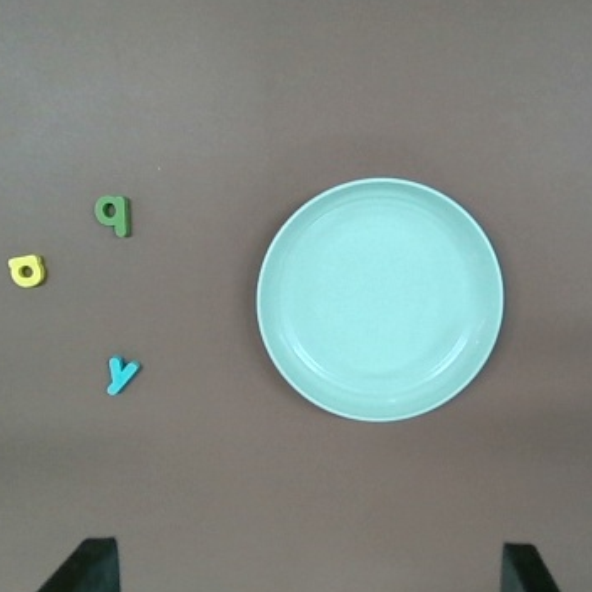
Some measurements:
Operator: Width across the blue plate located at (379, 283), please. Report lengths in cm.
Robot: That'd be about 19.7 centimeters.
